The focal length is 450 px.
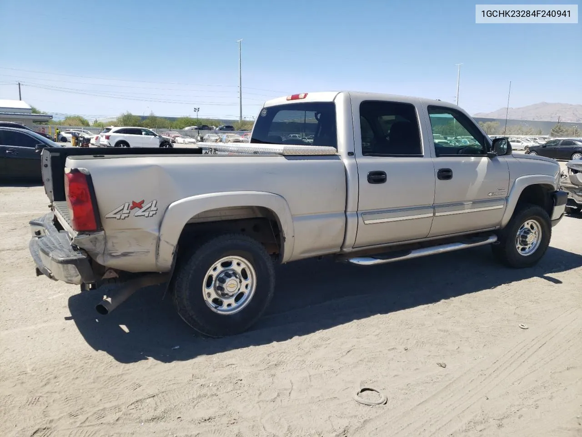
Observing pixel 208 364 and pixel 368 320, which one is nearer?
pixel 208 364

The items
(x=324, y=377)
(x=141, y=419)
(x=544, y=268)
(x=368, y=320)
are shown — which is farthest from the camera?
(x=544, y=268)

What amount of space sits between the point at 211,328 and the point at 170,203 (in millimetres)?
1081

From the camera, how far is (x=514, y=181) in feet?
17.9

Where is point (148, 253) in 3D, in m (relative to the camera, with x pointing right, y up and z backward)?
(-1.05, -0.26, -3.36)

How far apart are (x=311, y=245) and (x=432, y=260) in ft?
8.93

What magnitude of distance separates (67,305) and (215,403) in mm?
2199

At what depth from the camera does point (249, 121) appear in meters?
78.0

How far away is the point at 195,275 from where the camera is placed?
3.52m

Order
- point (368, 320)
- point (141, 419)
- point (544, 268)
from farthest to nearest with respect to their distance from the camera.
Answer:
point (544, 268) → point (368, 320) → point (141, 419)

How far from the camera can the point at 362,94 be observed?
14.8 ft

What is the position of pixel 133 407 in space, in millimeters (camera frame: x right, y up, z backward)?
(-981, -1180, -2836)

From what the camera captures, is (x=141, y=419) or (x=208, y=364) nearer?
(x=141, y=419)

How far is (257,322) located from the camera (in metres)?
4.09

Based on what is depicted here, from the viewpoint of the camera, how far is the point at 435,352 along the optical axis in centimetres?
364

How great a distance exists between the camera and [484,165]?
5168 millimetres

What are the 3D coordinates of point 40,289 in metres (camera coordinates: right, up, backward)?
(-2.56, -0.73, -4.64)

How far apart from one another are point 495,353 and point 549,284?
7.27 ft

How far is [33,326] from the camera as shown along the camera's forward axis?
3.87 metres

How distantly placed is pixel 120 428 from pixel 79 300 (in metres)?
2.13

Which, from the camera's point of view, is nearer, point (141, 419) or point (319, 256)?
point (141, 419)

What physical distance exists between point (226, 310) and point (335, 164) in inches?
63.4

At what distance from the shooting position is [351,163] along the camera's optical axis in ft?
13.8
